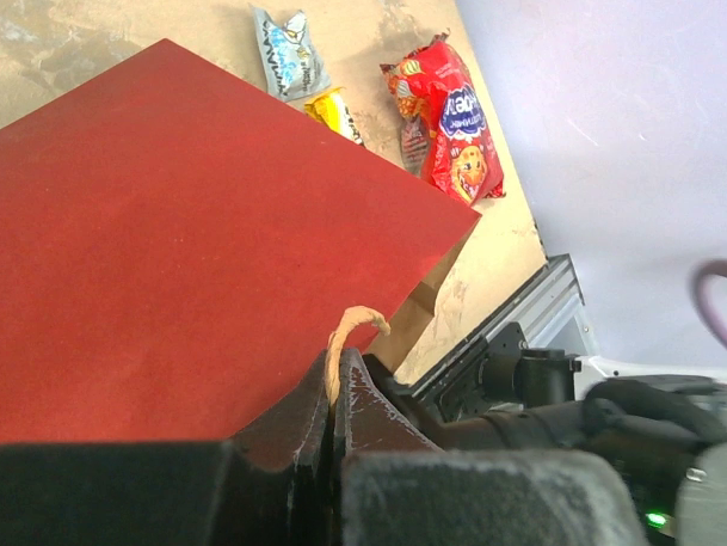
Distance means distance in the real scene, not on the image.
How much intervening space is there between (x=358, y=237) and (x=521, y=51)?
0.630 metres

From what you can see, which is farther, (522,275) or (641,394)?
(522,275)

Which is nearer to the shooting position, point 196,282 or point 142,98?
point 196,282

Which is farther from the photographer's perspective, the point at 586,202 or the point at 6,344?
the point at 586,202

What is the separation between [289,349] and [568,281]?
2.395ft

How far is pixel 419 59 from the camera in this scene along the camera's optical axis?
512 mm

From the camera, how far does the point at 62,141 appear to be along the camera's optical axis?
25.9 cm

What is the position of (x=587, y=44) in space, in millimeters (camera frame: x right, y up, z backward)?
(312, 317, -641)

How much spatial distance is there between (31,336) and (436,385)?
1.558 feet

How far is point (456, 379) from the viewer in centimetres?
60.2

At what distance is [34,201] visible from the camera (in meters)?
0.227

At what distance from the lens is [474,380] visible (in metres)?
0.619

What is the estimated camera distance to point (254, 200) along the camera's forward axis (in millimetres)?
233

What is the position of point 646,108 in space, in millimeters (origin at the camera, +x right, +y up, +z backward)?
(385, 224, -626)

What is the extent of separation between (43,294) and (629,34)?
70.8cm

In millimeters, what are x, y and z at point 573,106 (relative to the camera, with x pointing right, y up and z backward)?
(314, 248, -691)

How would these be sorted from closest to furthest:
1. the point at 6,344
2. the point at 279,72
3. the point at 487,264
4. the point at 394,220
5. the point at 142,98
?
1. the point at 6,344
2. the point at 394,220
3. the point at 142,98
4. the point at 279,72
5. the point at 487,264

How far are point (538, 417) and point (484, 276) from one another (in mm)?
442

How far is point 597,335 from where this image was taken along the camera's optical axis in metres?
0.836

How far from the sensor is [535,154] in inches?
30.15

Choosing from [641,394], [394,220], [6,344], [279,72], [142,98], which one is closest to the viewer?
[6,344]

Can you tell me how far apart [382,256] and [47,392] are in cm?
14.2

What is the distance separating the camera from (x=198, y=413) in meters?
0.166
